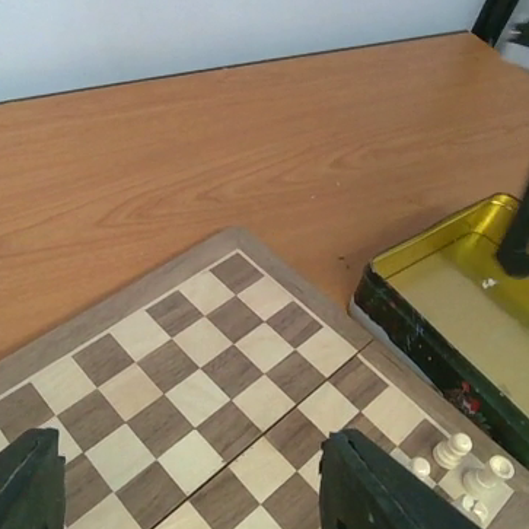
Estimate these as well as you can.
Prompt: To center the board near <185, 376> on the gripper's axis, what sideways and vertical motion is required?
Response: left by 0.4 centimeters and down by 15.4 centimeters

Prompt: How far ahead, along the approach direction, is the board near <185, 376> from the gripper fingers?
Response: 23.4 centimeters

